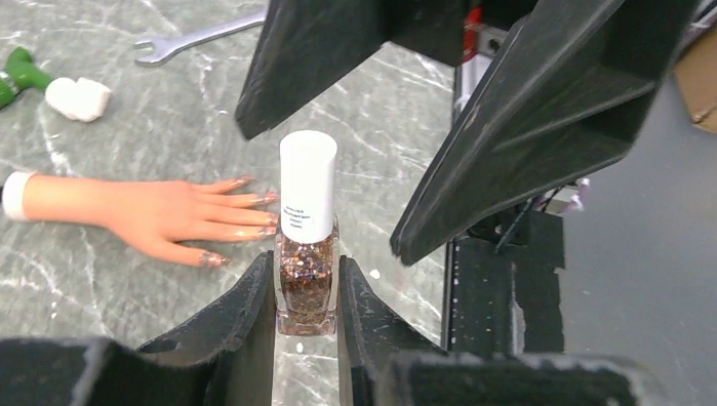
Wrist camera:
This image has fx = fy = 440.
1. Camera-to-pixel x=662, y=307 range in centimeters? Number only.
49.5
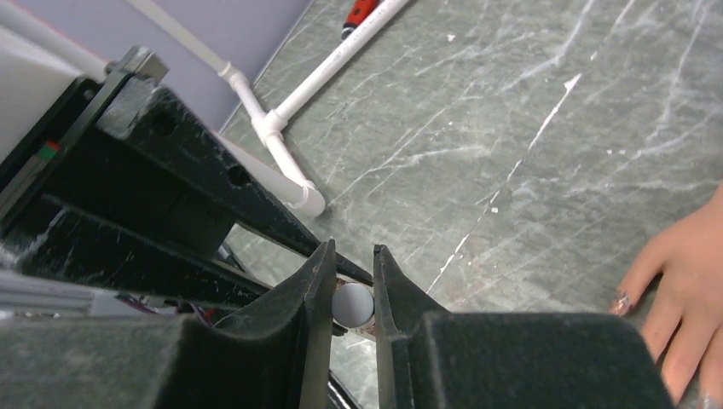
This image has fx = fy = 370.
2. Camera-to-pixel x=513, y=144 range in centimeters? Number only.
41.1
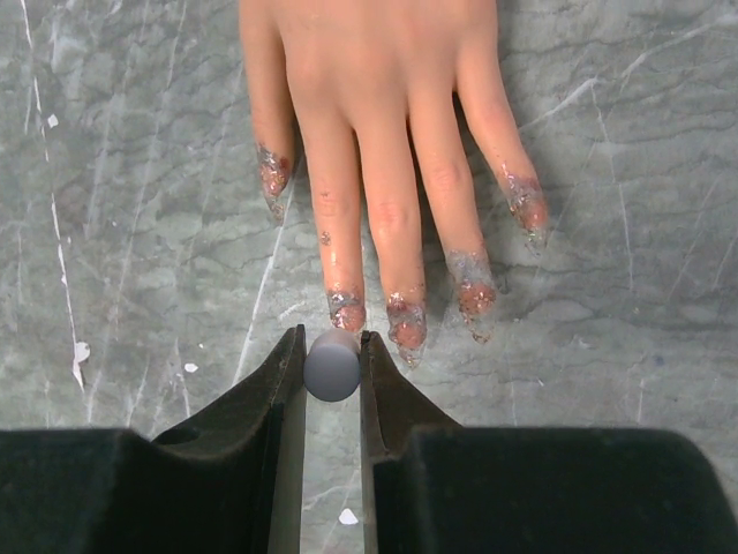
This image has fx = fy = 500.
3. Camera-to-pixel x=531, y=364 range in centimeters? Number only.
18.7
